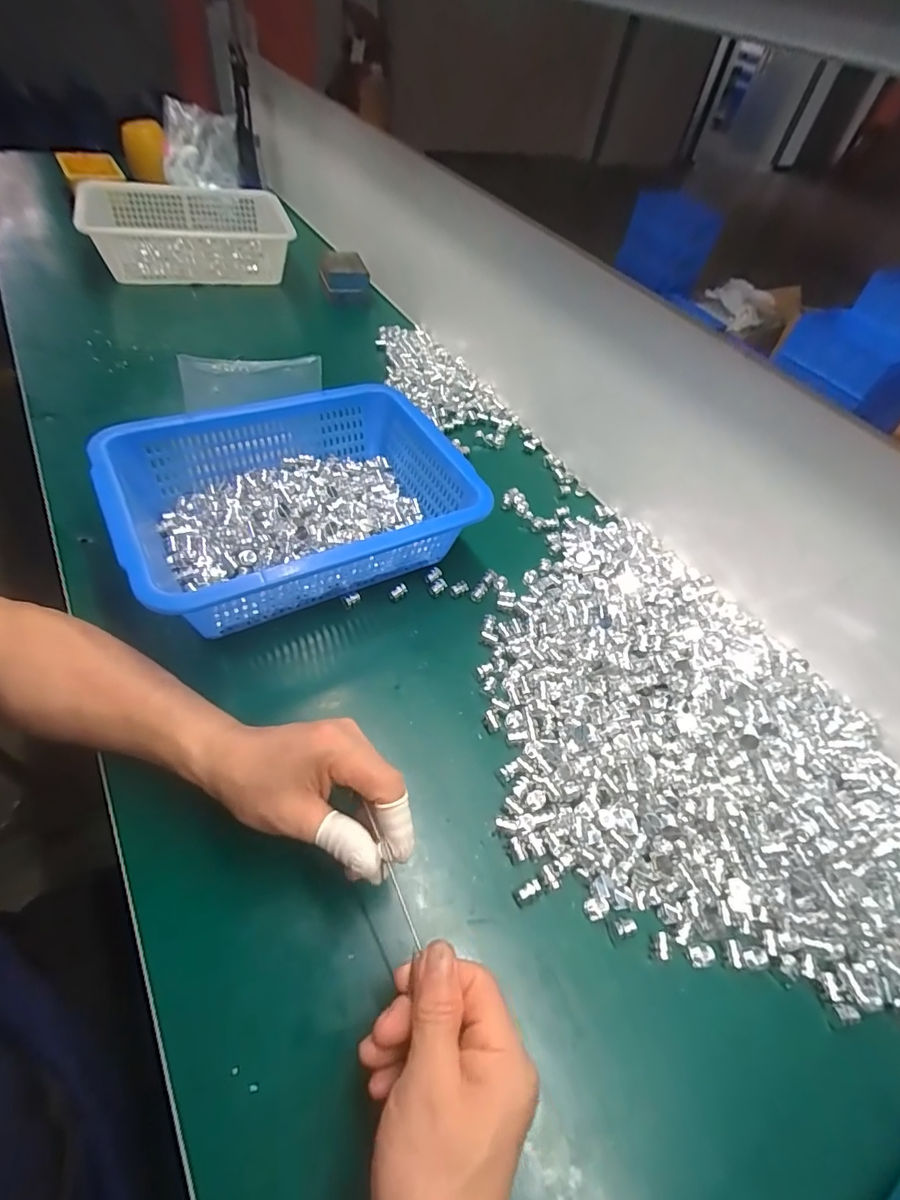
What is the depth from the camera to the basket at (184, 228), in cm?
87.6
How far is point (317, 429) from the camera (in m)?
0.45
